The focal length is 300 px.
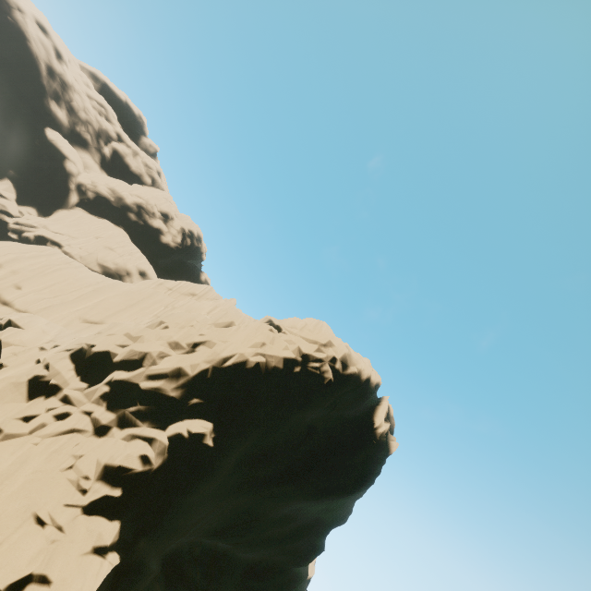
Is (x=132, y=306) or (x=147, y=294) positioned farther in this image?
(x=147, y=294)

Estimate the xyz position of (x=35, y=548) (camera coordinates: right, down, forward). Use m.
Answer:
(-9.27, 9.01, 10.54)

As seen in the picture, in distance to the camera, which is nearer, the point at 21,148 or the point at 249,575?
the point at 249,575

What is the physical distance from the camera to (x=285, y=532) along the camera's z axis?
2089cm

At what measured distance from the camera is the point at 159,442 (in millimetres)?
14219

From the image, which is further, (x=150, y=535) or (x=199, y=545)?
(x=199, y=545)

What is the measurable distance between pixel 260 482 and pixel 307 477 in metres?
2.80

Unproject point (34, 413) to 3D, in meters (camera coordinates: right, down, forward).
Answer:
(-13.30, 6.00, 15.07)

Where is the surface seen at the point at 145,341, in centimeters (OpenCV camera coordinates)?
(-904, 275, 1780)

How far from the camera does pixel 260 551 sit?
840 inches

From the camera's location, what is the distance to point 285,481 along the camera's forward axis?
57.8 ft

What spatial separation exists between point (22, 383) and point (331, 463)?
18044 mm

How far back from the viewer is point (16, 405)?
592 inches

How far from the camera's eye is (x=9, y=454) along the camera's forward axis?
13039 mm

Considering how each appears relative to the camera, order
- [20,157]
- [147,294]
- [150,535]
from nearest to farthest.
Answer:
1. [150,535]
2. [147,294]
3. [20,157]

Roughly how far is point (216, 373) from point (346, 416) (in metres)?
11.3

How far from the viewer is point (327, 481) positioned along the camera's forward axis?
18.2 metres

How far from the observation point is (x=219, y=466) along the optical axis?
14.9 m

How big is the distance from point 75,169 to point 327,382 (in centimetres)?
9247

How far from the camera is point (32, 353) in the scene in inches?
698

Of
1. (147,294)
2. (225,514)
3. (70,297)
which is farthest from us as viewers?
(147,294)

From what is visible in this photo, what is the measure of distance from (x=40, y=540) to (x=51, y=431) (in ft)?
16.8

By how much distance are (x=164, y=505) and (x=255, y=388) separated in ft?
22.4
